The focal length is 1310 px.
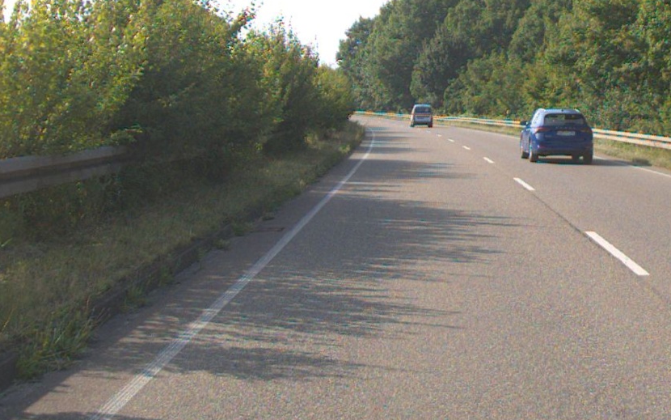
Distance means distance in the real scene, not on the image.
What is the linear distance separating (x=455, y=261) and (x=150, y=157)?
408 centimetres

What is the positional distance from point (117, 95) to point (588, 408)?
6.79 metres

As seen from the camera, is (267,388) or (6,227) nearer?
(267,388)

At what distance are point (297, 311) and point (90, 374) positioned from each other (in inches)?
97.7

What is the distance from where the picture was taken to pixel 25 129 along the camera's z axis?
11448mm

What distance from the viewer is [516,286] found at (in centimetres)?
1125

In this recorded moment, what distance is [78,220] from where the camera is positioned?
12949 mm

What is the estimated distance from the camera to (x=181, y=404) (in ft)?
22.8

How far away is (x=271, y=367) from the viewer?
7871mm

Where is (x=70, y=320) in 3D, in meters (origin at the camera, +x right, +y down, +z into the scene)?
(-1.66, 0.65, 8.54)

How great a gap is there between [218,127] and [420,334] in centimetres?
970

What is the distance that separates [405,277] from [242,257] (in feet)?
7.36

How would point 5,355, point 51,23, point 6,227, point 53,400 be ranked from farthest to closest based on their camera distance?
point 51,23
point 6,227
point 5,355
point 53,400

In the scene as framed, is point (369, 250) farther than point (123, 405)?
Yes

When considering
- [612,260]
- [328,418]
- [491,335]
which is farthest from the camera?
[612,260]

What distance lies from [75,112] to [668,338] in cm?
574

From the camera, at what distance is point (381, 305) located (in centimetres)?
1028

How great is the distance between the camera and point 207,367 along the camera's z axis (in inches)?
310

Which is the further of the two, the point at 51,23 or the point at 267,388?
the point at 51,23

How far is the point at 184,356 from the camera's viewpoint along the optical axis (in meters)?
8.25

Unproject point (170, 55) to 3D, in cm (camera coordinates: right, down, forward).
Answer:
(-188, -170, 1516)

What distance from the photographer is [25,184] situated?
1154 cm

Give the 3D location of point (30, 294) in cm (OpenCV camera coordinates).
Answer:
(-202, 53, 900)
